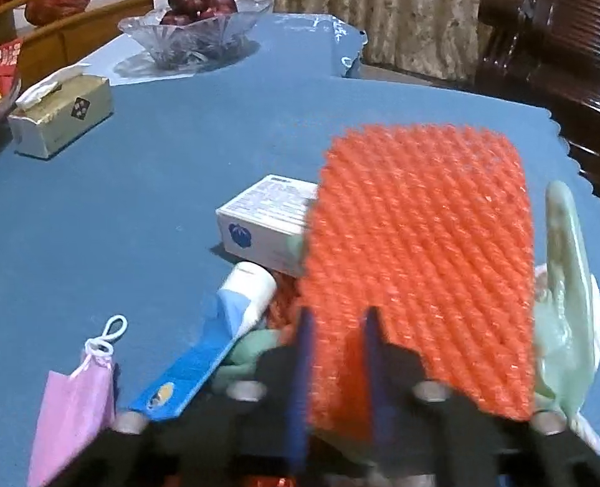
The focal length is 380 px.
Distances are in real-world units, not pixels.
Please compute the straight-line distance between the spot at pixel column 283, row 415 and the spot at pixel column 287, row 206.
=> The spot at pixel column 283, row 415 and the spot at pixel column 287, row 206 are 0.157 m apart.
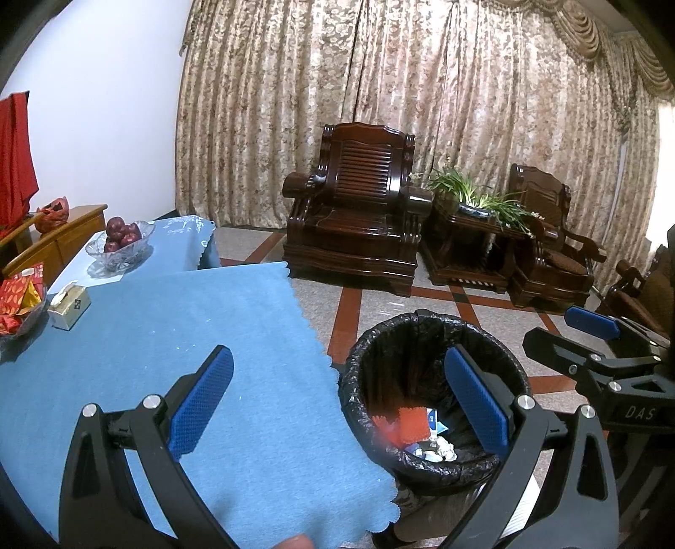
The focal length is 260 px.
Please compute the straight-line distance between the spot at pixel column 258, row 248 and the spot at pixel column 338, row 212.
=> The spot at pixel column 258, row 248 and the spot at pixel column 338, row 212 are 0.695 m apart.
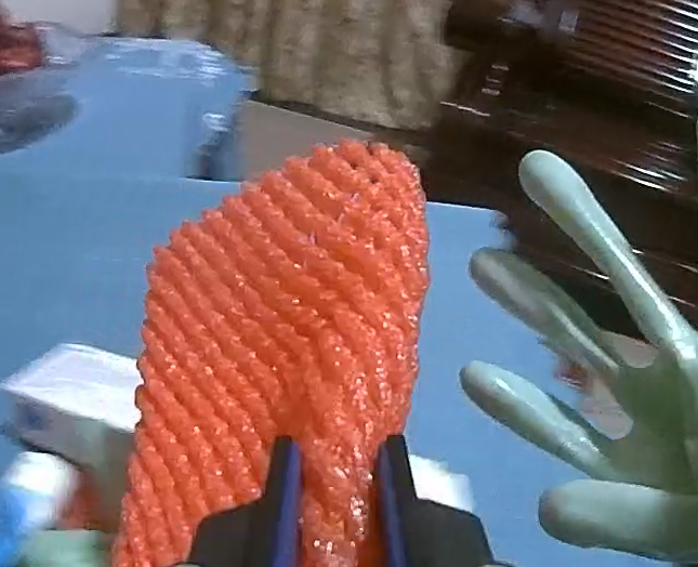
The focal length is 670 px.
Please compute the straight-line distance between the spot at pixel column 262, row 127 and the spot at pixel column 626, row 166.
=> The spot at pixel column 262, row 127 and the spot at pixel column 626, row 166 are 1.233 m apart.
